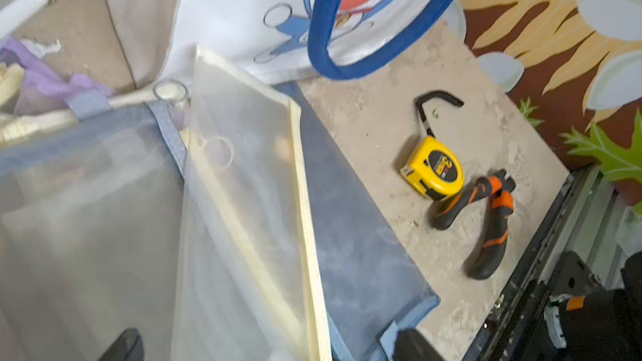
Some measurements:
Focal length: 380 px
Question: In a horizontally flipped copy of this photo, is the blue-grey pouch near (360, 253) to the left or right of the pencil pouch near (240, 242)?
Answer: left

Question: Of the blue-grey pouch near (360, 253) and the pencil pouch near (240, 242), how many sit further right in the photo than the pencil pouch near (240, 242): none or one?
Answer: one

